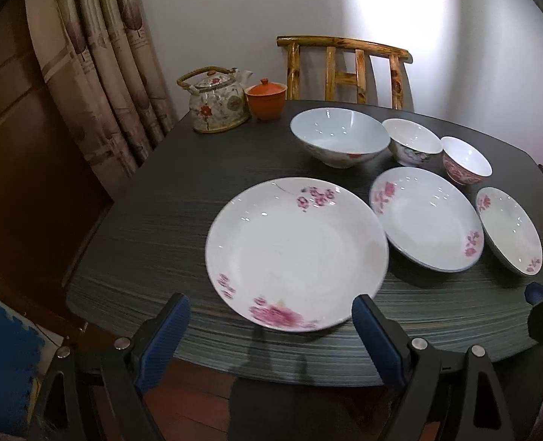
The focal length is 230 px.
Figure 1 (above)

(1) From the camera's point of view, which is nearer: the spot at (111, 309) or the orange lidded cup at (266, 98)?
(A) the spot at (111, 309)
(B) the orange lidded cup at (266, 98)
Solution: (A) the spot at (111, 309)
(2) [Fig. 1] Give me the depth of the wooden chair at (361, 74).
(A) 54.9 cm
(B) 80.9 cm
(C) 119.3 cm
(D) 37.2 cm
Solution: (A) 54.9 cm
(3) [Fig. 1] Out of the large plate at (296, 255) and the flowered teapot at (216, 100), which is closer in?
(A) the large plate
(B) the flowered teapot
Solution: (A) the large plate
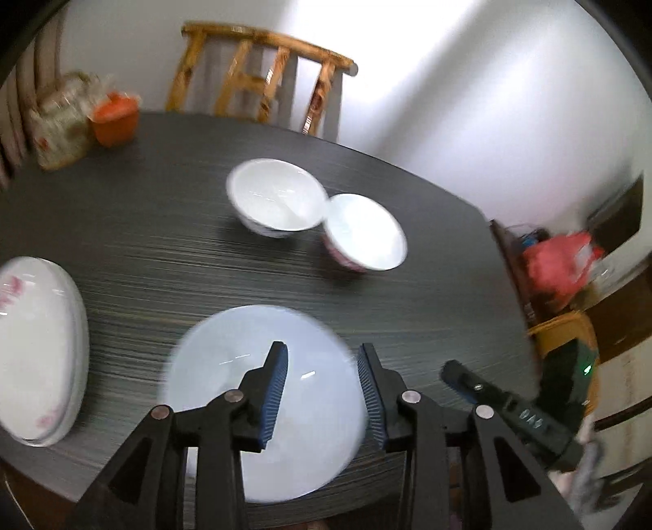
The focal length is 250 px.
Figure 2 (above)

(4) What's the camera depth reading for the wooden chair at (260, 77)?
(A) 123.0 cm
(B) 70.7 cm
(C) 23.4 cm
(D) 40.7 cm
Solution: (D) 40.7 cm
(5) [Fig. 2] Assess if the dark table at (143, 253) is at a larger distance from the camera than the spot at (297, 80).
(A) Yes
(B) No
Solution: (B) No
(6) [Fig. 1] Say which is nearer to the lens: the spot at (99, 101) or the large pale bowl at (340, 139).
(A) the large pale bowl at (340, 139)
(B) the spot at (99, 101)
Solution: (A) the large pale bowl at (340, 139)
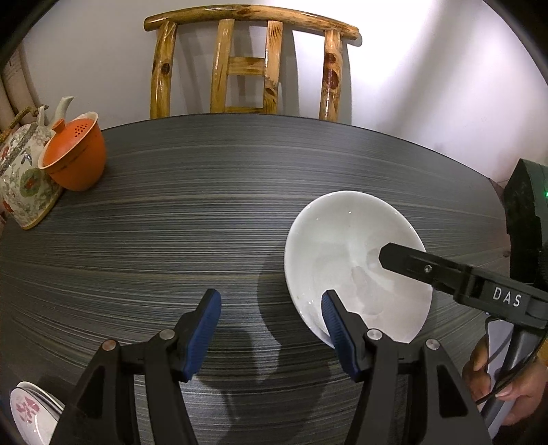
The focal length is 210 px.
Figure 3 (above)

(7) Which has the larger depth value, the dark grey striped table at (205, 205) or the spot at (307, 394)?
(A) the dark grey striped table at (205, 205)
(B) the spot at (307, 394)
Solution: (A) the dark grey striped table at (205, 205)
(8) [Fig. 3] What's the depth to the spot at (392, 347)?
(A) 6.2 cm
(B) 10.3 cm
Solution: (A) 6.2 cm
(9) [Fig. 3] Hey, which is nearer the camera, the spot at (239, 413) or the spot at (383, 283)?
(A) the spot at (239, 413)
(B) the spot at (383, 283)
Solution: (A) the spot at (239, 413)
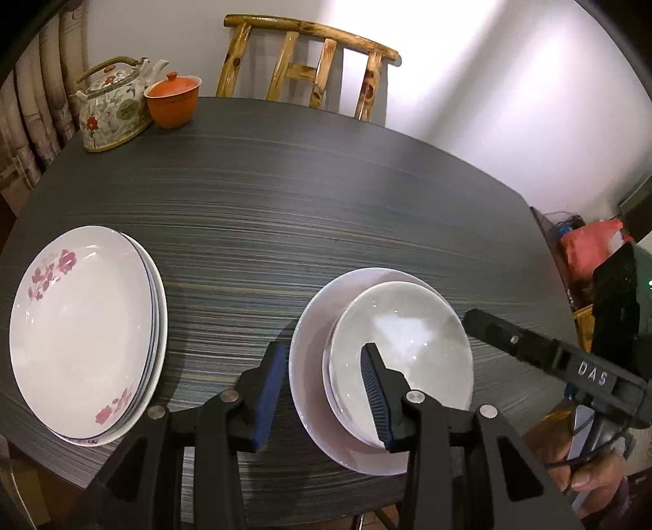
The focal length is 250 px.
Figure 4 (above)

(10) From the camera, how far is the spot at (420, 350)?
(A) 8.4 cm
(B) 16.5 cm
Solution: (B) 16.5 cm
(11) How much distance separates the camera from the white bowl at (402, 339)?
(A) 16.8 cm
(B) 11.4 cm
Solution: (A) 16.8 cm
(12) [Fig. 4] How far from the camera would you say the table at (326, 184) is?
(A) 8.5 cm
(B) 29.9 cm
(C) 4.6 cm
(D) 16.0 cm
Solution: (B) 29.9 cm
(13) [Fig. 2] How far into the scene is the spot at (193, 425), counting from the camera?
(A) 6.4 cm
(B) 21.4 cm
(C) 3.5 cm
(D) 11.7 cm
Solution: (A) 6.4 cm
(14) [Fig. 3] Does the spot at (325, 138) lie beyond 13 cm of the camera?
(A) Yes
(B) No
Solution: (A) Yes
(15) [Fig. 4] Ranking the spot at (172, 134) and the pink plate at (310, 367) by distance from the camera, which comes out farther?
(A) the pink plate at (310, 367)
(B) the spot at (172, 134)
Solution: (B) the spot at (172, 134)
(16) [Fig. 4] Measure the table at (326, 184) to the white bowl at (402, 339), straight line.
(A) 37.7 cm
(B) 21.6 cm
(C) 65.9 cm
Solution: (B) 21.6 cm
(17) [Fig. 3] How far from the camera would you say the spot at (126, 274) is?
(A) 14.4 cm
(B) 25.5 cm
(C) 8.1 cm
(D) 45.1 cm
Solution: (A) 14.4 cm
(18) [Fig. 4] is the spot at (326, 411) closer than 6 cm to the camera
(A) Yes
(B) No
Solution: (B) No
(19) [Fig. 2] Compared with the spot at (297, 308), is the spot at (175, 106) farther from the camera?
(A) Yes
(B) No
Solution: (A) Yes
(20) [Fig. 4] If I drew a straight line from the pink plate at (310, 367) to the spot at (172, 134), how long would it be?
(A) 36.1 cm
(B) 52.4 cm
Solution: (A) 36.1 cm
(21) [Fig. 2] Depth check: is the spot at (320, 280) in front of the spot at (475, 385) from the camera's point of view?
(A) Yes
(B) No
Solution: (B) No
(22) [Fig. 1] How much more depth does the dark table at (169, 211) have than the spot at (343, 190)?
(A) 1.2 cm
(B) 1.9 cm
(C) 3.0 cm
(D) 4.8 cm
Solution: (D) 4.8 cm
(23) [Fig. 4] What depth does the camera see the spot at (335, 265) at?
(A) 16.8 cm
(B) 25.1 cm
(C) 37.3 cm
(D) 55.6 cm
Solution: (B) 25.1 cm
